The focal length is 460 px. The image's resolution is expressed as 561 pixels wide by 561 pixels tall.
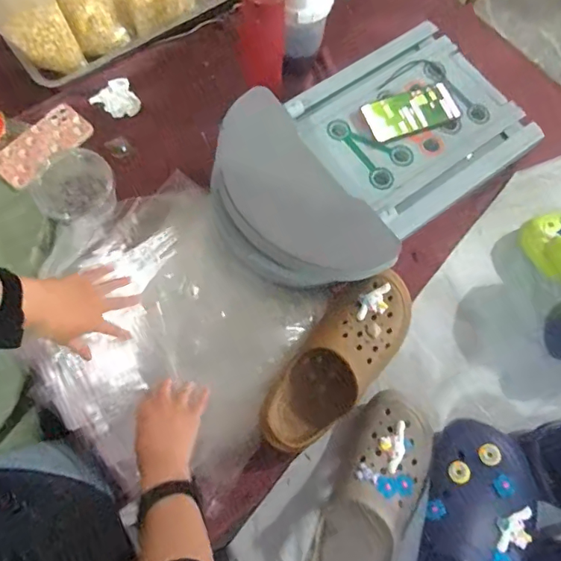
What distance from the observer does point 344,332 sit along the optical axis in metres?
0.62

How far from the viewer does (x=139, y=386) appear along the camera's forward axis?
0.64 meters

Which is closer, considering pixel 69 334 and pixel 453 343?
pixel 69 334

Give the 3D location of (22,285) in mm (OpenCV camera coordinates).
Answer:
(-277, 4, 490)

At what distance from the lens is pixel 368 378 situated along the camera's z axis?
0.62 m

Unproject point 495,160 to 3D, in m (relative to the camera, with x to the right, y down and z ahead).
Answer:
(0.339, -0.192, 0.717)

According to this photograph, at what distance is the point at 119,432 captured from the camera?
61.8 cm

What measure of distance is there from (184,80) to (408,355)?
1.937 ft

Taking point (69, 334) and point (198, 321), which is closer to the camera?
point (69, 334)

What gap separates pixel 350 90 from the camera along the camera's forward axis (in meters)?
0.73

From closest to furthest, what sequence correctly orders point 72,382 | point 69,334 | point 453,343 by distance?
point 69,334, point 72,382, point 453,343

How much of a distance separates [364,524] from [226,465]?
192 millimetres

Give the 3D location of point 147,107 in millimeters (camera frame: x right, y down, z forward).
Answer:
(-229, -299, 771)

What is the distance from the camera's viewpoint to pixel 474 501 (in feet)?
1.81

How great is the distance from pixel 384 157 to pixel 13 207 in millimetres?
582

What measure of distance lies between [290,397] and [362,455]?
118mm

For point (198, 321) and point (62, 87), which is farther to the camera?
point (62, 87)

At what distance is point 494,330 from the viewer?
0.69m

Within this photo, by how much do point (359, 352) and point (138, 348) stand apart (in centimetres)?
30.9

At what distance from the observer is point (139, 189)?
712 millimetres

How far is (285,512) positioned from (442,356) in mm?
312

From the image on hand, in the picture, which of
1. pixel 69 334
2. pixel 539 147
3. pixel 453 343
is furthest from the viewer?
pixel 539 147

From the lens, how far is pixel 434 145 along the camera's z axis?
712mm
